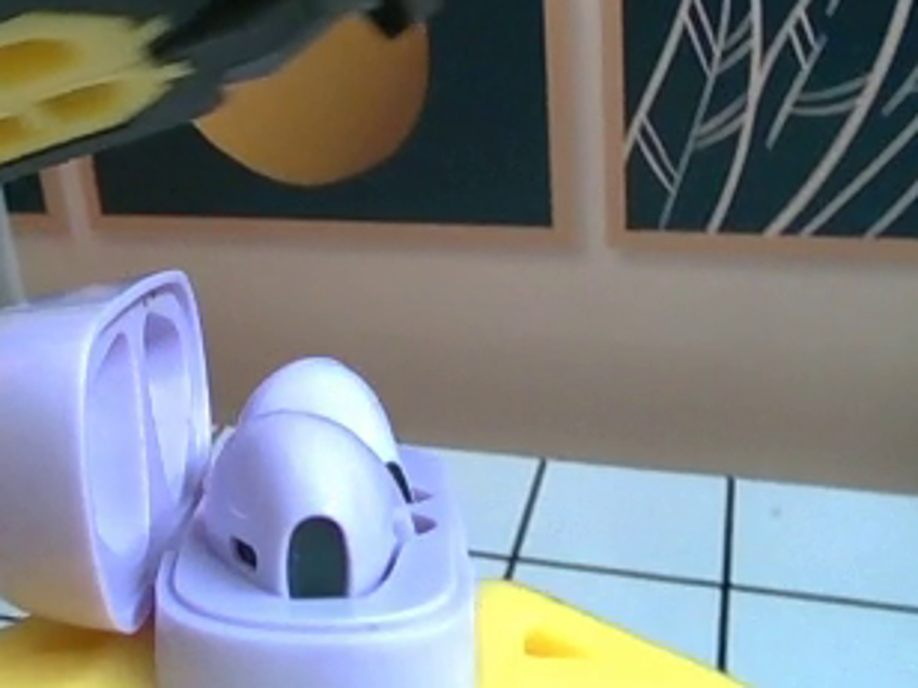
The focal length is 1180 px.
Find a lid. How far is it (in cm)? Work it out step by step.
Location: (64, 427)
Edges: (62, 296), (62, 620)
Size in the image = 620 - 296 = 324 px
Real size ≈ 2.2 cm
Distance = focal length * real size / size in the image = 1180 * 2.2 / 324 = 8.0 cm
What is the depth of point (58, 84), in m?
0.13
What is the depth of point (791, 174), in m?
0.64
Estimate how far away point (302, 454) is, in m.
0.07
